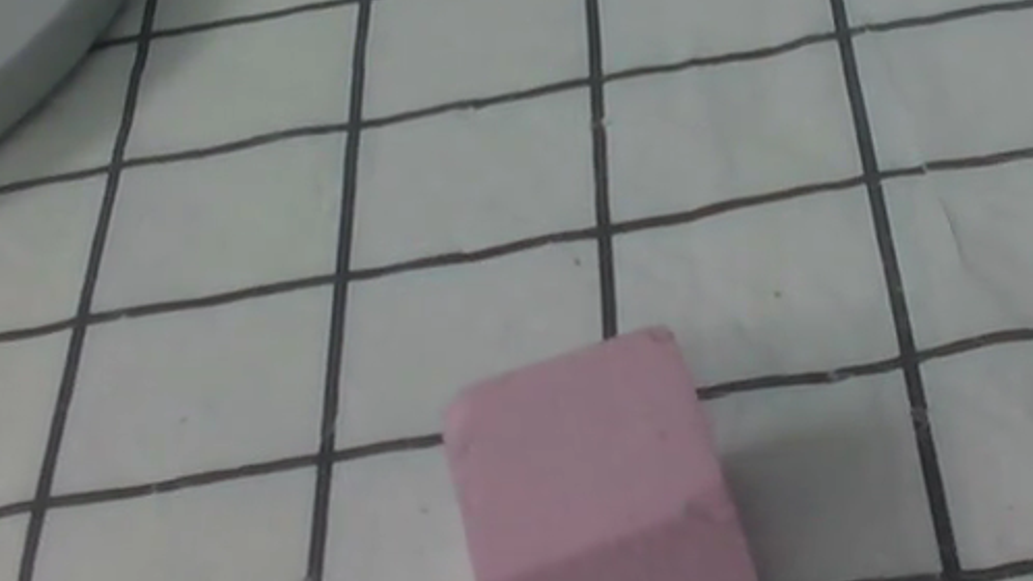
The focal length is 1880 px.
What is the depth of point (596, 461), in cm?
25.0
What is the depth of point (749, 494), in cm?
28.4
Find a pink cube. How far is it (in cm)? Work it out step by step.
Location: (610, 557)
Edge pixels: (474, 565), (724, 483)
Apparent span = sqrt((724 - 474)^2 + (565 - 483)^2) = 263 px
Actual span: about 3.4 cm
Distance from the camera = focal length * actual span / apparent span = 1880 * 3.4 / 263 = 24.3 cm
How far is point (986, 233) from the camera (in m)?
0.312
